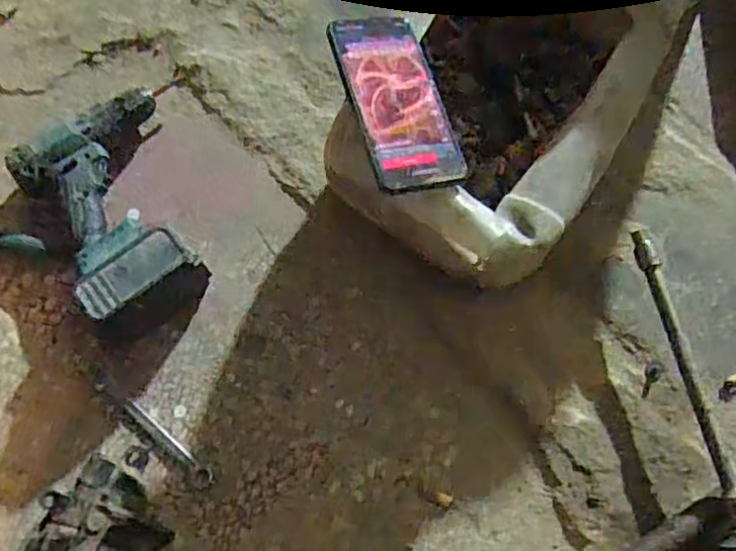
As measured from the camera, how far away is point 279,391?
25.23 inches

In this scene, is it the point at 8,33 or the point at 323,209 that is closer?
the point at 323,209

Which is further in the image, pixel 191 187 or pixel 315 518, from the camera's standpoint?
pixel 191 187

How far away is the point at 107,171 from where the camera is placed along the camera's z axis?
0.687 meters

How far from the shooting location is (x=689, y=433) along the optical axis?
61.2cm

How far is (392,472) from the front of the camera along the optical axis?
0.614 meters

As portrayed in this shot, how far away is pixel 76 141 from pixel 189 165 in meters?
0.112

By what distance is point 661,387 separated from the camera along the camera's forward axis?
0.631m

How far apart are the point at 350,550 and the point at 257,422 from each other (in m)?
0.147

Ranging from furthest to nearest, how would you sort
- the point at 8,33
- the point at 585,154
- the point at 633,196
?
1. the point at 8,33
2. the point at 633,196
3. the point at 585,154

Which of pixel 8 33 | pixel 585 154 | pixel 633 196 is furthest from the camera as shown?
pixel 8 33

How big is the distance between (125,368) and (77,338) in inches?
2.31

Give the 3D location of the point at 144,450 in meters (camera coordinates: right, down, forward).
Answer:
(-0.211, 0.165, 0.622)

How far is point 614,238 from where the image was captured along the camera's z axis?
2.224 feet

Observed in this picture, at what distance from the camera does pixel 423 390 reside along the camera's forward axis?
25.01 inches

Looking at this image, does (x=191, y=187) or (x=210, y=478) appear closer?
(x=210, y=478)

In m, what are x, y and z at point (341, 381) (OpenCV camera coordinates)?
(-0.025, 0.103, 0.639)

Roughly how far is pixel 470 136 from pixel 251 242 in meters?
0.252

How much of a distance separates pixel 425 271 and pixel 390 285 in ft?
0.125

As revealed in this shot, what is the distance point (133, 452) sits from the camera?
619mm

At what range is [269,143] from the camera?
2.364 ft

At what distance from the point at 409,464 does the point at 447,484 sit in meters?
0.040

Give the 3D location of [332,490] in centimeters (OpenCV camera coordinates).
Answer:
(-3.3, 20.1, 61.1)
